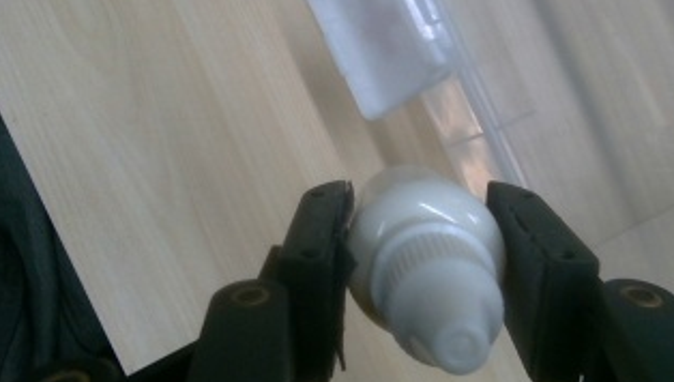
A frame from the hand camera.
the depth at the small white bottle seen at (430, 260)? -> approximately 74 millimetres
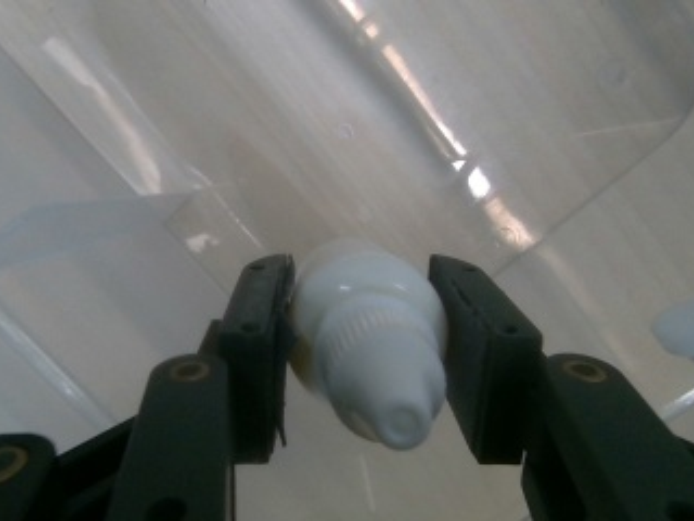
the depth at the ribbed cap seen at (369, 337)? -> approximately 75 millimetres
